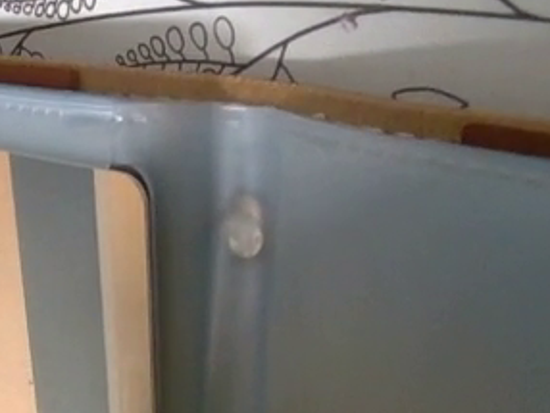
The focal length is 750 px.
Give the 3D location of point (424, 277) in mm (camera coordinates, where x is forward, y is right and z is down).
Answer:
(66, 12, 6)

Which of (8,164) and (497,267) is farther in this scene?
(8,164)

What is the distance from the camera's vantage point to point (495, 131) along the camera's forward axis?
0.066 m

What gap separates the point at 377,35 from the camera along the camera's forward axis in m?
0.072

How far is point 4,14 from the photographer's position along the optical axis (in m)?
0.094

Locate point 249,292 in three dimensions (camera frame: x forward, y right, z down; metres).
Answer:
(0.076, -0.003, 0.009)

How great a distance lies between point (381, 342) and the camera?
0.069 meters

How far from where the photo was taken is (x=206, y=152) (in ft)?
0.245

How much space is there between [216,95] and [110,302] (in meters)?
0.025

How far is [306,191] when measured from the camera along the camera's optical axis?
0.231 feet

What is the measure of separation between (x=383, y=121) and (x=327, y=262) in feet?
0.044

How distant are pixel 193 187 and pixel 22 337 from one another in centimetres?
3.4

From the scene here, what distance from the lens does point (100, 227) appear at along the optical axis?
0.262 ft

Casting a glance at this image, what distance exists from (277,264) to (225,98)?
0.017 m

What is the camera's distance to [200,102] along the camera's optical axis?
0.076 meters

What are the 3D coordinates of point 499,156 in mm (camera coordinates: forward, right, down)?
(62, 17, -4)

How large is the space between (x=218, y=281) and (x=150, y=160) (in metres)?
0.014

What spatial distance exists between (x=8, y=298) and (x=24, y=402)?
0.015 meters

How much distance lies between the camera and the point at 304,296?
0.072 meters
